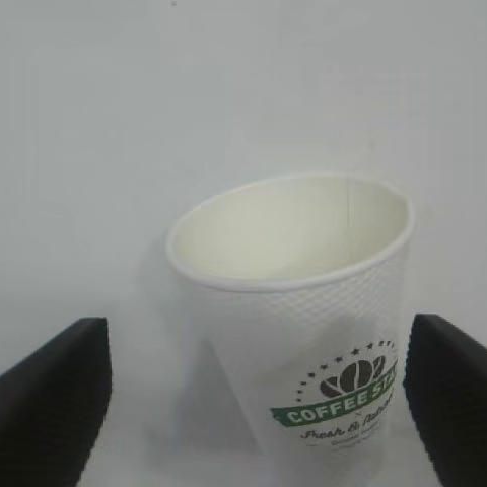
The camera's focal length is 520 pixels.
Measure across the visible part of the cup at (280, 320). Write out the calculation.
Actual size: about 12.7 cm
Edge pixels: (267, 452), (296, 176)
Size in the image = sqrt((296 - 267)^2 + (452 - 176)^2) = 278 px
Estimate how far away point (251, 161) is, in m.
0.265
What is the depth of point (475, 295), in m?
0.262
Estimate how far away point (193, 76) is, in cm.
25.7
